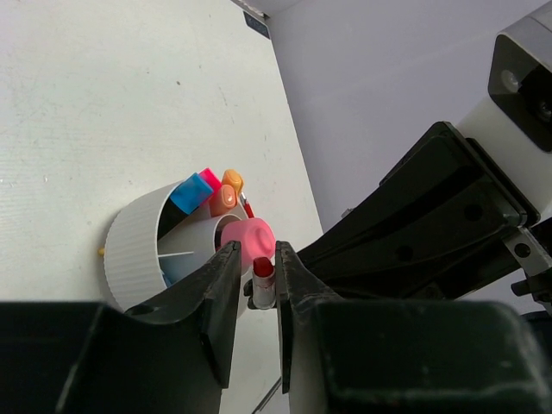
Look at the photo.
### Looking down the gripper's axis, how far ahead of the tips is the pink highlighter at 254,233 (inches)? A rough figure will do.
Looks like 4 in.

